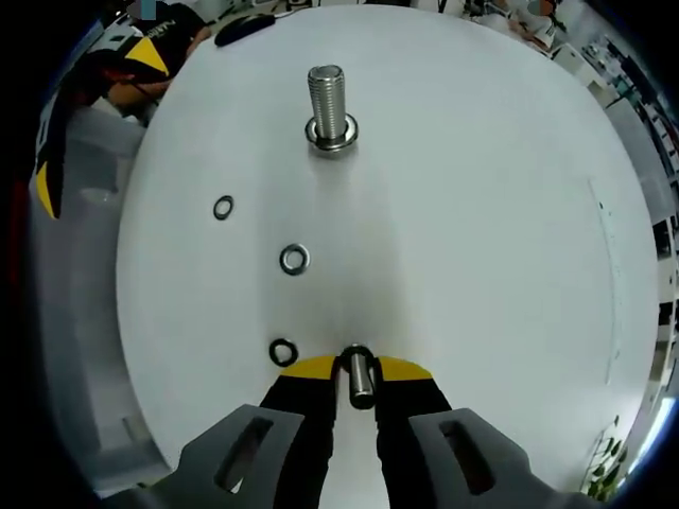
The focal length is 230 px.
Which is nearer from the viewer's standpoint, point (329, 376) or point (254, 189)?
point (329, 376)

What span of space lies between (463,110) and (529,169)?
8.5cm

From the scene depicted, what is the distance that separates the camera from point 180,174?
6.00 inches

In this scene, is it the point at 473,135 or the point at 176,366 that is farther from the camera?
the point at 473,135

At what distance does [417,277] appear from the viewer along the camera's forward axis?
135mm

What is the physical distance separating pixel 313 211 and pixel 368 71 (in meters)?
0.166

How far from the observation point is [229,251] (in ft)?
0.458

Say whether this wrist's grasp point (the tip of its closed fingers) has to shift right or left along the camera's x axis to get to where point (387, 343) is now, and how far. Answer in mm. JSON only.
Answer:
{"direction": "right", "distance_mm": 21}

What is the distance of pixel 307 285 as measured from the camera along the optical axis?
5.34 inches

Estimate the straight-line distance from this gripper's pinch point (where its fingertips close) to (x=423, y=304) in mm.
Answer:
55

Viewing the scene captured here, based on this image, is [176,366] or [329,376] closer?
[329,376]

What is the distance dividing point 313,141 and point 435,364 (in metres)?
0.167

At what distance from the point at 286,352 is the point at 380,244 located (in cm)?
9.0

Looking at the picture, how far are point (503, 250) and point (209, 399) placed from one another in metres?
0.247

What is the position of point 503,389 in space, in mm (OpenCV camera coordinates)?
(120, 100, 120)

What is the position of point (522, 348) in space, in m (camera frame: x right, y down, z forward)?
(0.136, 0.069, 0.125)

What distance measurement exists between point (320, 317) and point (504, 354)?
13.6 centimetres

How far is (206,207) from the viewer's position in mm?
146

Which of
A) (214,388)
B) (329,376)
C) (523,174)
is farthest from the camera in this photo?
(523,174)

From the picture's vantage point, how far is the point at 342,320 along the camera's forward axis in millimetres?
132

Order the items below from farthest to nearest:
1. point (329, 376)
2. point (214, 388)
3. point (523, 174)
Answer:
point (523, 174) → point (214, 388) → point (329, 376)

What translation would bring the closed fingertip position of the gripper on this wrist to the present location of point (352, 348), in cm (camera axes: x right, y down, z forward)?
(-0.1, -0.9, 0.1)

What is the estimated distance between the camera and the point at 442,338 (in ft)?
0.423

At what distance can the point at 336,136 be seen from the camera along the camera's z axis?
13.1cm

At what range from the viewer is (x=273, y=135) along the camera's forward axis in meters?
0.155

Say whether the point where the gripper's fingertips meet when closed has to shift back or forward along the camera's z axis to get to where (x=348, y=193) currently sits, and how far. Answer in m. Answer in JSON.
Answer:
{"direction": "forward", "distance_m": 0.019}

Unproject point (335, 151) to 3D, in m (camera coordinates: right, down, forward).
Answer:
(-0.008, -0.072, 0.137)
